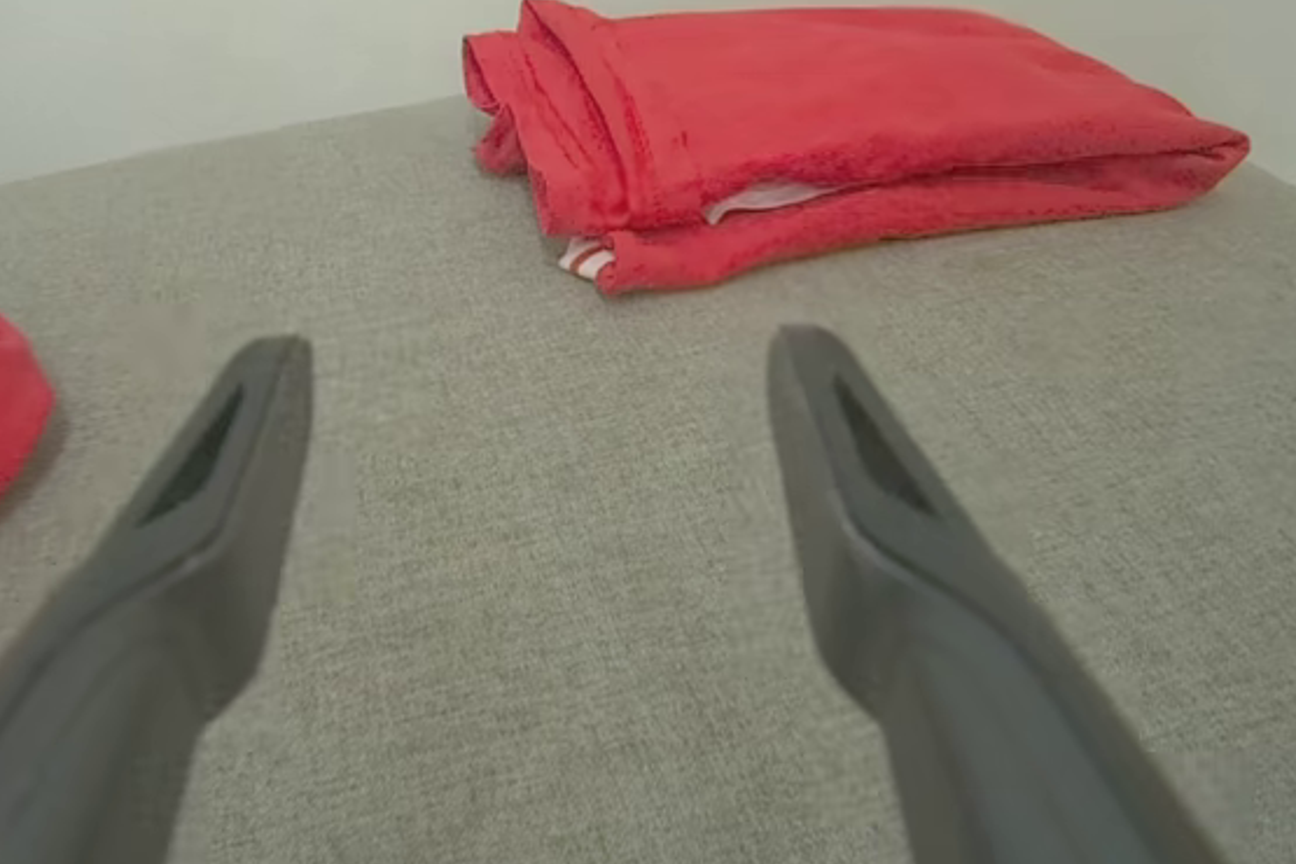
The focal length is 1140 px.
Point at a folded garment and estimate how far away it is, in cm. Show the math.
Pixel: (839, 122)
Opposite edges: (479, 144), (1238, 164)
Size in the image = sqrt((1238 - 479)**2 + (164 - 144)**2) = 759 px
True size ~ 23.7 cm
Distance = focal length * true size / size in the image = 1140 * 23.7 / 759 = 35.6 cm
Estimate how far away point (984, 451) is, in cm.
25.8
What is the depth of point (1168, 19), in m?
0.73
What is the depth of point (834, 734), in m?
0.20
